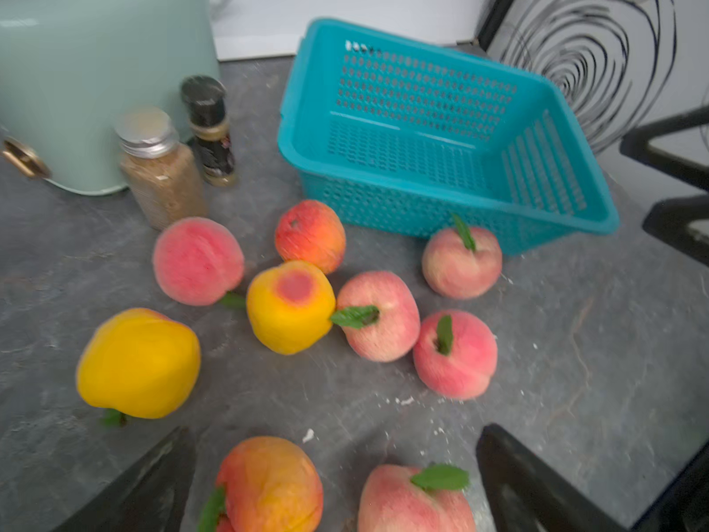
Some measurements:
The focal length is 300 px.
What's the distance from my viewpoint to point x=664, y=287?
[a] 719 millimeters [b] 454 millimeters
[b]
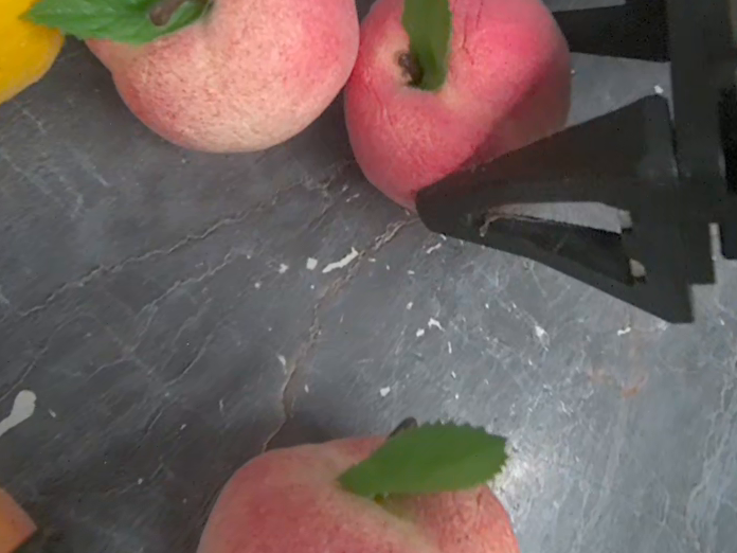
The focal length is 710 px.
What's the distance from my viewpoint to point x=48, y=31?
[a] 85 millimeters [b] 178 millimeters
[b]
